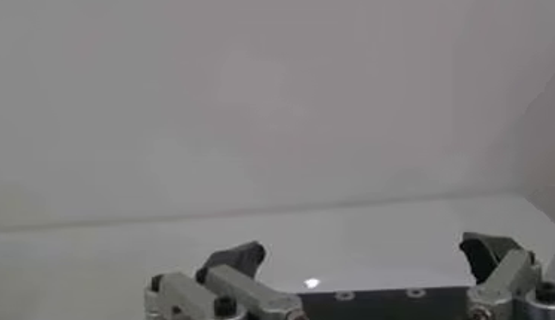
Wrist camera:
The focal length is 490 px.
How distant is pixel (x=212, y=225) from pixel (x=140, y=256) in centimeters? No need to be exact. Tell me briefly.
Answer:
Somewhere around 9 cm.
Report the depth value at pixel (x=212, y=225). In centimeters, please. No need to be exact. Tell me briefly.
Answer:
61 cm or so.
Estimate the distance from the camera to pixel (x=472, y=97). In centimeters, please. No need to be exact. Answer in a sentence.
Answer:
It's roughly 58 cm from the lens.
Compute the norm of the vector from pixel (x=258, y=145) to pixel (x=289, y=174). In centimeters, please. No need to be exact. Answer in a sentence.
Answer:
They're about 5 cm apart.
